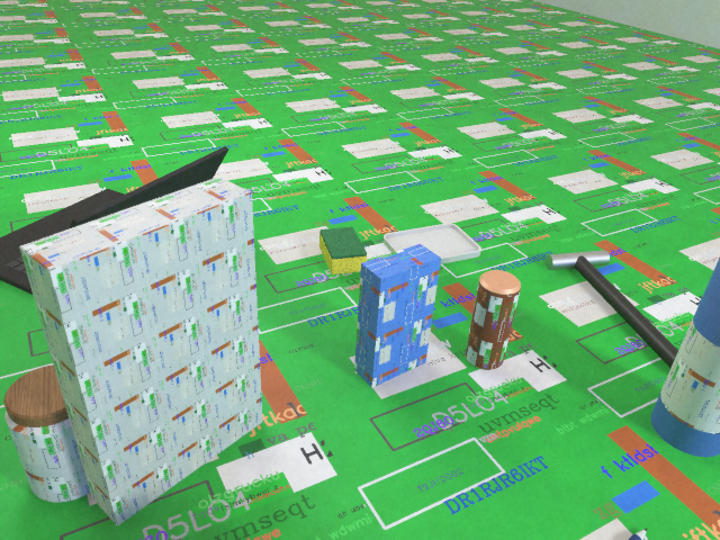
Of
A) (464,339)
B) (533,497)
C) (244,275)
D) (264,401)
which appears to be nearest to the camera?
(244,275)

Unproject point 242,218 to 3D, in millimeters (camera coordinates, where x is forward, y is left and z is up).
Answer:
(575, 111, 48)

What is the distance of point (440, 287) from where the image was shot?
1.001 metres

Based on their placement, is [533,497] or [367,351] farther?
[367,351]

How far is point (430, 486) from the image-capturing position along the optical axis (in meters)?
0.672

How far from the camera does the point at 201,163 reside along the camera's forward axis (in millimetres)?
967

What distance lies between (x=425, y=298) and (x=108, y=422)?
1.292 ft

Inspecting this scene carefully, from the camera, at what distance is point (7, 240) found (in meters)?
1.030

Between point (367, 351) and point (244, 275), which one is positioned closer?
point (244, 275)

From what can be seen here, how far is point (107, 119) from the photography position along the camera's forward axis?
1.563 meters

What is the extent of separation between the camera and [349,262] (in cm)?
100.9

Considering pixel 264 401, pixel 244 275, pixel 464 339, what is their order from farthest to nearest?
pixel 464 339, pixel 264 401, pixel 244 275

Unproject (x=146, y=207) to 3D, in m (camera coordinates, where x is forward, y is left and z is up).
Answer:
(0.535, 0.186, 0.055)

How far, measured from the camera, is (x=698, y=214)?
4.204 ft

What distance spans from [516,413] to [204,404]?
386 millimetres

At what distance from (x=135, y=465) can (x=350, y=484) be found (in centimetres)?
22.5

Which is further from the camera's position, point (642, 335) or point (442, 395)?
point (642, 335)

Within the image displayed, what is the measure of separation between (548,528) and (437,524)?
0.116 metres

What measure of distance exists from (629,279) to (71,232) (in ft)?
2.933

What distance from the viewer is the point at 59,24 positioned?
2.423 metres

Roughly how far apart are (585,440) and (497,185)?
72.9cm

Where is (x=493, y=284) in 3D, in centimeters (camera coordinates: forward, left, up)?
(77.4, -16.9, -1.8)

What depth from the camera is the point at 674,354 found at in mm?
848
